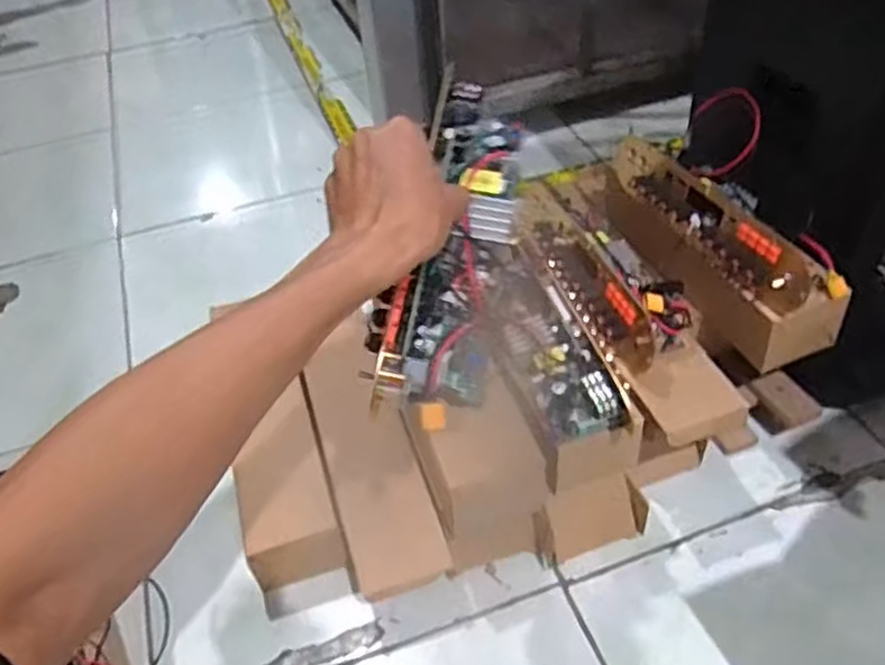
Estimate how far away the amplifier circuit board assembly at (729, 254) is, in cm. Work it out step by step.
Opposite edges: (606, 180), (833, 344)
Real size ~ 30.6 cm
Size in the image = sqrt((833 - 606)**2 + (344 - 180)**2) = 280 px
Focal length ~ 760 px
Depth = focal length * real size / size in the image = 760 * 30.6 / 280 = 83.1 cm
